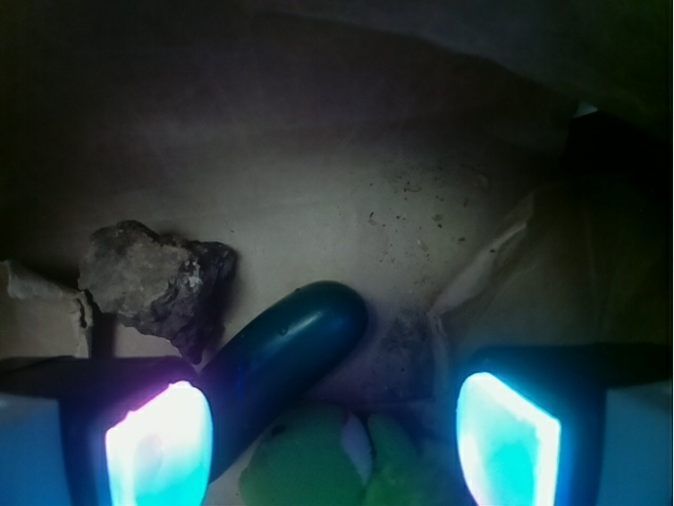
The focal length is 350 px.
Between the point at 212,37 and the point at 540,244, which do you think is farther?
the point at 540,244

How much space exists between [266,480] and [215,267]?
5.4 cm

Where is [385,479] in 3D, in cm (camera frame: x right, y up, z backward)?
(1.5, -5.1, -7.8)

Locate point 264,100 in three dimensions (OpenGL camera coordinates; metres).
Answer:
(-0.014, 0.041, -0.089)

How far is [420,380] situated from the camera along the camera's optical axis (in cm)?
10.4

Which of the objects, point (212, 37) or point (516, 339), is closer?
point (212, 37)

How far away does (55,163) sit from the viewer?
95 mm

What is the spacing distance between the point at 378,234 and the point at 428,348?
37 millimetres

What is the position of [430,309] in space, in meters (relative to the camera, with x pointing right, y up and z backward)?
(0.033, -0.015, -0.104)

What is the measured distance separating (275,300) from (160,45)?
0.233ft

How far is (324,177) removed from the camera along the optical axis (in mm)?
103

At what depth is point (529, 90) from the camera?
0.280 ft

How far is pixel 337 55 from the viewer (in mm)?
80

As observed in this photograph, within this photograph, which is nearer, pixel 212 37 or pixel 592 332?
pixel 212 37

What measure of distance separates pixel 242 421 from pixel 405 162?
0.274 feet

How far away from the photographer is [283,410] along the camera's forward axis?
9.0 cm

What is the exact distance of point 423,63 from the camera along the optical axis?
0.270 ft

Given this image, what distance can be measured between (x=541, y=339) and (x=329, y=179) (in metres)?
0.077

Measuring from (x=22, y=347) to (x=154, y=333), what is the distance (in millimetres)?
60

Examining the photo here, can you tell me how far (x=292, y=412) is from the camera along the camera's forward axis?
8.9 centimetres

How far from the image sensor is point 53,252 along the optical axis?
0.350 feet
